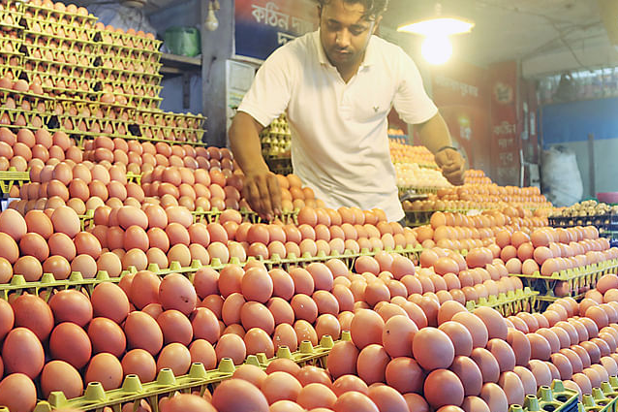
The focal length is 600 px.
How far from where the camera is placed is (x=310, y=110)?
3.63 meters

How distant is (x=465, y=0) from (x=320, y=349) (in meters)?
8.17

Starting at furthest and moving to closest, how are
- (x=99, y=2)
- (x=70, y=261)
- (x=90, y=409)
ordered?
(x=99, y=2), (x=70, y=261), (x=90, y=409)

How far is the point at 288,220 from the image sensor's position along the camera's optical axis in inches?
122

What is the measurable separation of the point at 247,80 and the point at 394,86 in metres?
4.04

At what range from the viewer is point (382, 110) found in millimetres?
3825

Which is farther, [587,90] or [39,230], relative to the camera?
[587,90]

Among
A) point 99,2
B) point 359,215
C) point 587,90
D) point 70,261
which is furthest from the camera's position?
point 587,90

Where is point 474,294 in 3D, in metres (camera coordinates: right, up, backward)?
(0.72, -0.38, -2.63)

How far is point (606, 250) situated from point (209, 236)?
2780 millimetres

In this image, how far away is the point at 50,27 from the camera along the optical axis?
15.6 feet

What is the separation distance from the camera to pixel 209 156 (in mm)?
4058

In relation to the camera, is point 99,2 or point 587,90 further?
point 587,90

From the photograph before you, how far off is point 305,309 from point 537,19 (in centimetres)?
968

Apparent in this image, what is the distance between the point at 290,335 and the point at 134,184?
142 centimetres

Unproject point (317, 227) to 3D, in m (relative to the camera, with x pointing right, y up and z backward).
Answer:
(0.04, -0.10, -2.87)

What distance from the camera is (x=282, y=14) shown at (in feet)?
26.3

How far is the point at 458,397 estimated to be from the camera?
1.45 metres

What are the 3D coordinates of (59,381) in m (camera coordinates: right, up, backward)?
(-0.57, -0.40, -1.38)

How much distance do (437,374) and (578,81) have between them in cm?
1432

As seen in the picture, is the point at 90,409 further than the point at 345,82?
No

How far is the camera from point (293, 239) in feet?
8.76

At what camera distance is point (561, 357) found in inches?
84.2
